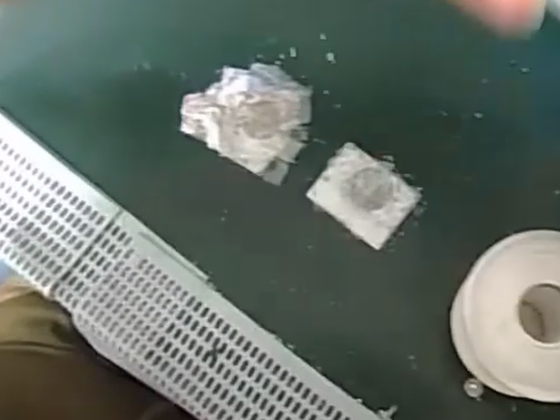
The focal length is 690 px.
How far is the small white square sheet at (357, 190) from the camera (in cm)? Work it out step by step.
Edge pixels: (327, 163), (403, 222)
True size ≈ 4.9 cm
Size in pixels = √((403 - 327)² + (222 - 163)²) = 96 px
Distance = focal length · true size / size in pixels = 690 · 4.9 / 96 = 35.2 cm
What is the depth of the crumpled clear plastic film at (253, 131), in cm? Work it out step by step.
Edge pixels: (185, 96), (294, 163)
True size ≈ 6.7 cm
Size in pixels = √((294 - 185)² + (163 - 96)²) = 128 px
Distance = focal length · true size / size in pixels = 690 · 6.7 / 128 = 36.1 cm
